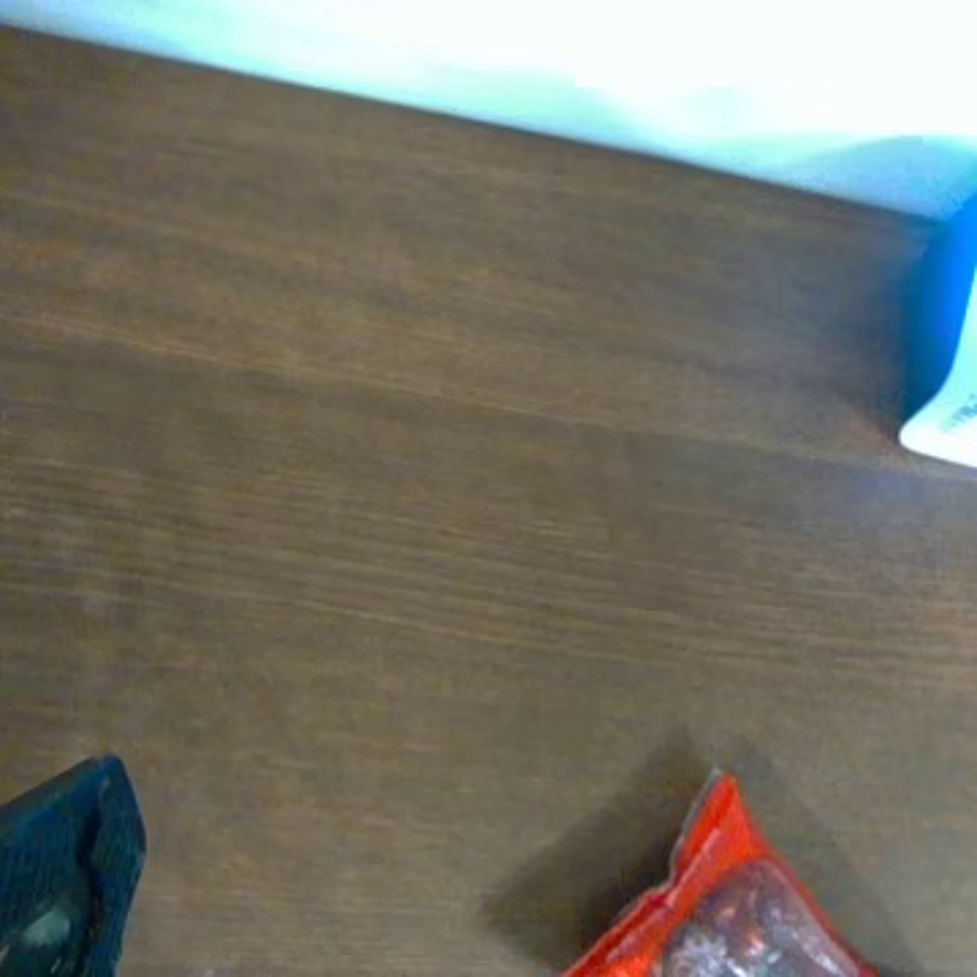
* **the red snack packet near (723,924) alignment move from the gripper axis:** 5 cm right, 22 cm down
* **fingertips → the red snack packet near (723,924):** 27 cm
